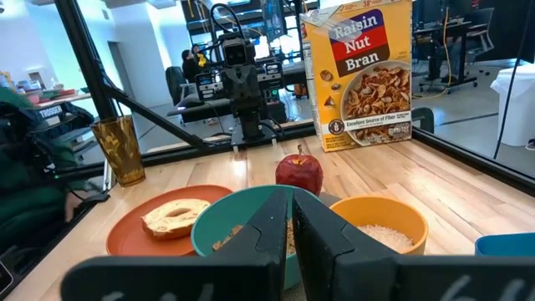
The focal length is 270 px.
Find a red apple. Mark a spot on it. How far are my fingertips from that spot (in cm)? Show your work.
Where the fingertips would meet: pixel (291, 197), depth ≈ 10.9 cm
Red apple: pixel (299, 171), depth ≈ 38.8 cm
Forward = object depth - fingertip depth = 38.8 - 10.9 = 27.9 cm
Right of the fingertips ≈ 3.9 cm
Down from the fingertips ≈ 1.0 cm
Total distance = √(forward² + right² + down²) = √(27.9² + 3.9² + 1.0²) = 28.2 cm
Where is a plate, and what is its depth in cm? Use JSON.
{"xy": [129, 242], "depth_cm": 39.5}
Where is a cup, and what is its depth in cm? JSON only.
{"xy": [114, 130], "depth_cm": 60.6}
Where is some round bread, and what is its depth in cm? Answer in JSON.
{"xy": [170, 221], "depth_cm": 41.1}
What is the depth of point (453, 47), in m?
4.094
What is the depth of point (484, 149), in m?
2.266
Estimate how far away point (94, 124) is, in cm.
60.9
